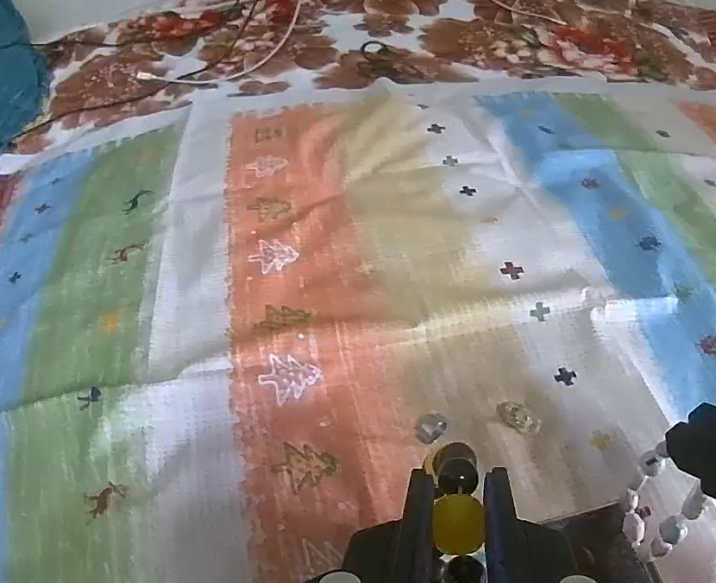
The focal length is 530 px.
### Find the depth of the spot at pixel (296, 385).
36cm

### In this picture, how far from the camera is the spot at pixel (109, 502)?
30cm

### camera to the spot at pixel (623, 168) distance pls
54cm

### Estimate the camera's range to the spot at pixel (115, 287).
43cm

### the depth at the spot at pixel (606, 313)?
38cm

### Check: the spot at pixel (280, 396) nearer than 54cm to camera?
yes

